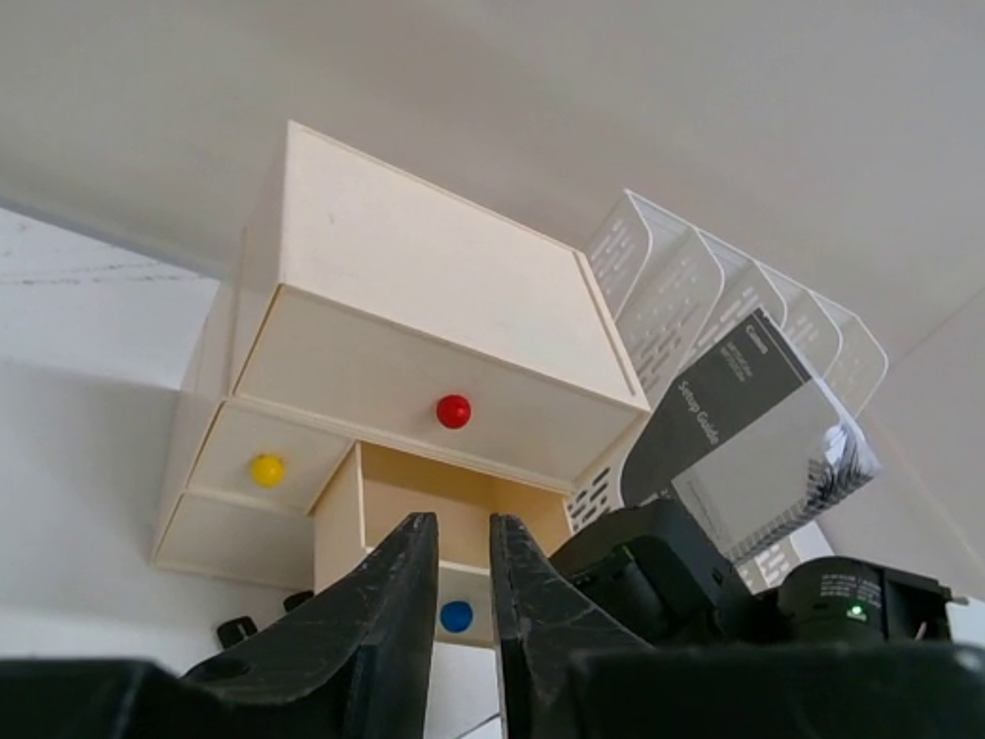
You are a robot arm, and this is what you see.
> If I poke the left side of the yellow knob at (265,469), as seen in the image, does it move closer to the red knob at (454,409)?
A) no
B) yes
B) yes
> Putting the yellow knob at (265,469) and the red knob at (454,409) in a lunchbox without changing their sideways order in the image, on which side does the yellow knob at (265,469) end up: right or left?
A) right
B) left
B) left
